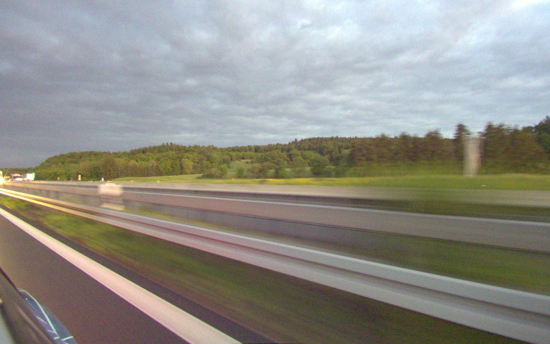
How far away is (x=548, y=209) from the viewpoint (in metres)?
12.7

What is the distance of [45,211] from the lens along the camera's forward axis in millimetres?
12471

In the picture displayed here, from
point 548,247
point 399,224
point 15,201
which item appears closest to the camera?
point 548,247

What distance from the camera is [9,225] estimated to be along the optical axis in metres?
9.03

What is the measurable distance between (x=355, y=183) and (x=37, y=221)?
125 feet

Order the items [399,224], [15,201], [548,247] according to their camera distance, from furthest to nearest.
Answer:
[15,201]
[399,224]
[548,247]

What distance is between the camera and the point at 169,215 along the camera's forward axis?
12.2 meters

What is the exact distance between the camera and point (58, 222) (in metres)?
9.14

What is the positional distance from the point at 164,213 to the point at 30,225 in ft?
15.2

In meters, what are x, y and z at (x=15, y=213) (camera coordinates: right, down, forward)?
(-10.97, 1.76, 12.30)

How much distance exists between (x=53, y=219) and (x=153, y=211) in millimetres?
3060

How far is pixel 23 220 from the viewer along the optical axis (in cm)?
990

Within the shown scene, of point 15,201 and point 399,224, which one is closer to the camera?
point 399,224

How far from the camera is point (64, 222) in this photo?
29.6ft

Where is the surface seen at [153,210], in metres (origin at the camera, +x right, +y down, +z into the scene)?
(-4.52, 1.50, 11.08)

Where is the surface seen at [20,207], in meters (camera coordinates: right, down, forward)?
(-11.85, 1.66, 13.53)

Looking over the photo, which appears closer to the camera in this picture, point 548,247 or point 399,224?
point 548,247

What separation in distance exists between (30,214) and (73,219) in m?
4.01

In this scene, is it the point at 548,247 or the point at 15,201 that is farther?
the point at 15,201

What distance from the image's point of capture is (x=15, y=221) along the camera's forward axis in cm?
966

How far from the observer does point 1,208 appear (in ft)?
45.6

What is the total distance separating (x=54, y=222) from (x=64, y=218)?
807 millimetres

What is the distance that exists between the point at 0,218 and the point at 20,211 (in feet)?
8.81
